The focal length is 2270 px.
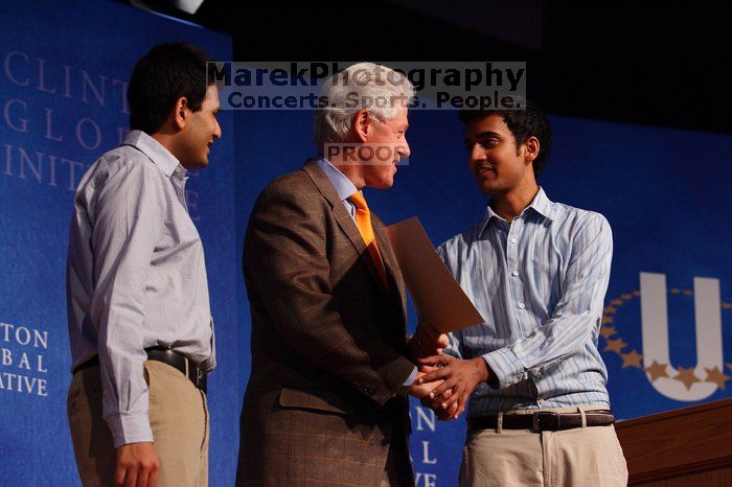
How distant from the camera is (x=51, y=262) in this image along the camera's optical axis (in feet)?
26.3

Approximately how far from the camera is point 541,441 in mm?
5594

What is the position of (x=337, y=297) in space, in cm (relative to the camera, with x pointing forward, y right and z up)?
(491, -6, -12)

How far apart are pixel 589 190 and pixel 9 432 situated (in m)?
3.91

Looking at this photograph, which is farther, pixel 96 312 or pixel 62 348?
pixel 62 348

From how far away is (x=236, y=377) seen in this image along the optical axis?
8.74m

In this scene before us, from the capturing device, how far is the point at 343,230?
5.00 meters

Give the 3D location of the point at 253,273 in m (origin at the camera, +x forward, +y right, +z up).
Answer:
(4.98, -0.25, -0.07)

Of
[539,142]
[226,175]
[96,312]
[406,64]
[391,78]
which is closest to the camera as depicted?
[96,312]

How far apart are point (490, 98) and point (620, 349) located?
12.3 ft

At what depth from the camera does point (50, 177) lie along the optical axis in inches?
319

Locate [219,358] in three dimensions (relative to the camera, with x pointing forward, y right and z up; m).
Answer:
(8.61, -0.56, -0.44)

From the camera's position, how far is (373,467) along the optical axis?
4871 millimetres

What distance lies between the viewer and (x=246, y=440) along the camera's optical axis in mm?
4871

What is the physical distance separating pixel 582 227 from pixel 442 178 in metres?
4.12

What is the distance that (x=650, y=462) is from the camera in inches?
259

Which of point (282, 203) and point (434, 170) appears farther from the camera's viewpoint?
point (434, 170)

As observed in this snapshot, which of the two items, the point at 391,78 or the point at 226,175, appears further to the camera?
the point at 226,175

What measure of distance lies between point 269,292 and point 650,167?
6202 mm

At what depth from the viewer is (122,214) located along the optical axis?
4.59 meters

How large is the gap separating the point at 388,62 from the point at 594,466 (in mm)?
5313

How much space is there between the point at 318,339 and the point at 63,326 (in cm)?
341

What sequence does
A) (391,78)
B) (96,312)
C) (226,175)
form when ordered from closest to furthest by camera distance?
(96,312) < (391,78) < (226,175)
